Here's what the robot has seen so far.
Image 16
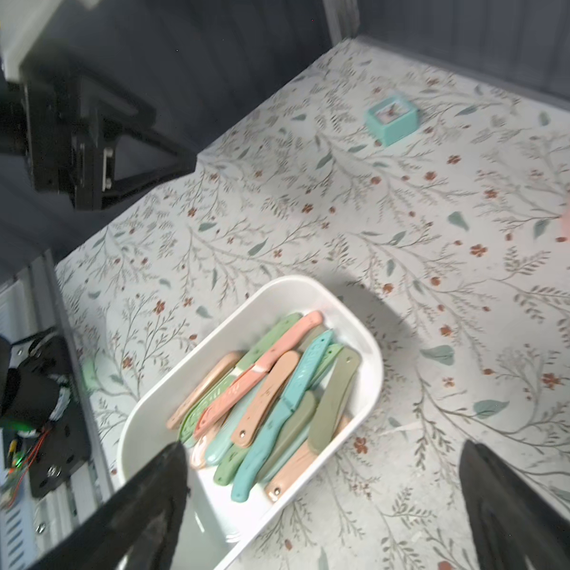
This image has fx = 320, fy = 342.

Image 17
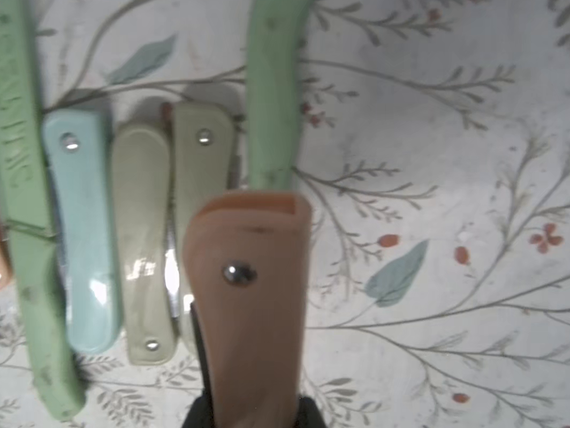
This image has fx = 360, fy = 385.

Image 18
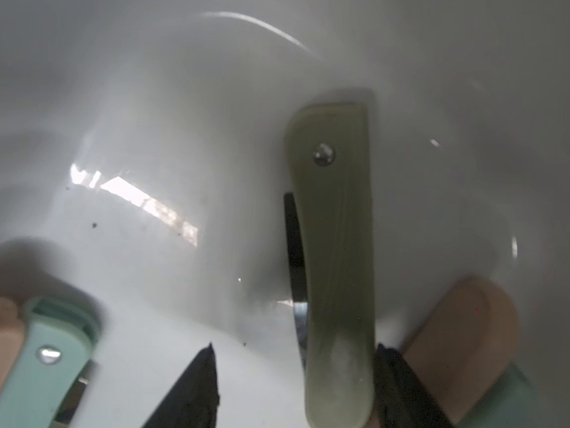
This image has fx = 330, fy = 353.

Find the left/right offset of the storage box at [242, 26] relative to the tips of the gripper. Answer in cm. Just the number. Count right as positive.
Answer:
-1.5
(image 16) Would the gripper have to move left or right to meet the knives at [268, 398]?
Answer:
left
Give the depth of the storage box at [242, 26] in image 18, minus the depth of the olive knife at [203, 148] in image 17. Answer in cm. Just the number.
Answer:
-5.3
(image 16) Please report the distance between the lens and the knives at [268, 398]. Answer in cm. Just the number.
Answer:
32.2
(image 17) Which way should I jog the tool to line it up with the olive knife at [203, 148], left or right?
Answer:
left
